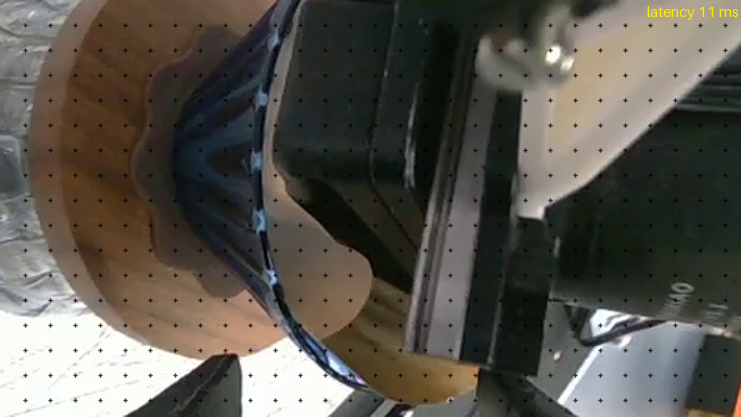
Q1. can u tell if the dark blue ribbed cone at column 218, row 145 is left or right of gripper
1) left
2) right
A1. 1) left

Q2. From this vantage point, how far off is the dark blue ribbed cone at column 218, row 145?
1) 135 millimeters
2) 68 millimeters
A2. 1) 135 millimeters

